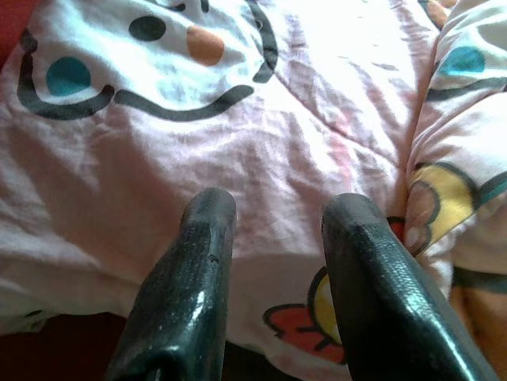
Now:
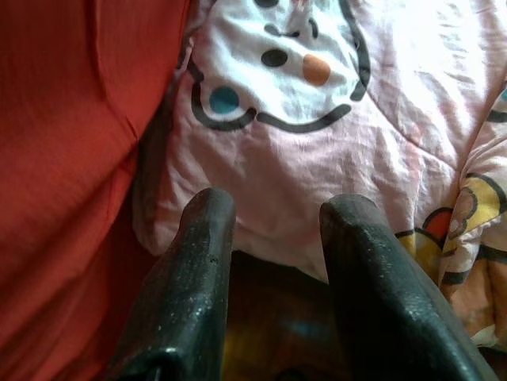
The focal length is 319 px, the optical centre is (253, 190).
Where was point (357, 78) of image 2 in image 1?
[262, 60]
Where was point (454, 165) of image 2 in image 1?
[395, 161]
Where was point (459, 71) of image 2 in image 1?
[382, 60]
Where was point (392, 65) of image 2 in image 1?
[303, 44]
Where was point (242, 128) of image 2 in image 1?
[93, 115]
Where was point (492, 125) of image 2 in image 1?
[434, 105]
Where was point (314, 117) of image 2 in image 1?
[203, 103]
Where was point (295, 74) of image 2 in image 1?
[177, 49]
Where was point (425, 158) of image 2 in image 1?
[356, 151]
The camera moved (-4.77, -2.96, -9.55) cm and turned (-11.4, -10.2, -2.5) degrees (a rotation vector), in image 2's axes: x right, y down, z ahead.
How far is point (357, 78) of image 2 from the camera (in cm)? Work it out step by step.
In image 1: (262, 60)
Lens distortion: small
Corrected for the turn = (262, 60) rotated by (11.4, 10.2, 2.5) degrees = (332, -24)
Parallax in y = -24 - 78 = -102 px
Pixels from centre = -24 - 190 = -214 px
Depth = (focal length * move down - pixels from centre * move ahead) / parallax = (319 * (-2.96) - (-214) * (-9.55)) / (-102) = (-944.24 - 2043.7) / (-102) = -2987.94 / (-102) = 29.3 cm
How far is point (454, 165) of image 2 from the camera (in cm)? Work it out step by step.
In image 1: (395, 161)
Lens distortion: small
Corrected for the turn = (395, 161) rotated by (11.4, 10.2, 2.5) degrees = (480, 97)
Parallax in y = 97 - 165 = -68 px
Pixels from centre = 97 - 190 = -93 px
Depth = (focal length * move down - pixels from centre * move ahead) / parallax = (319 * (-2.96) - (-93) * (-9.55)) / (-68) = (-944.24 - 888.15) / (-68) = -1832.39 / (-68) = 26.9 cm
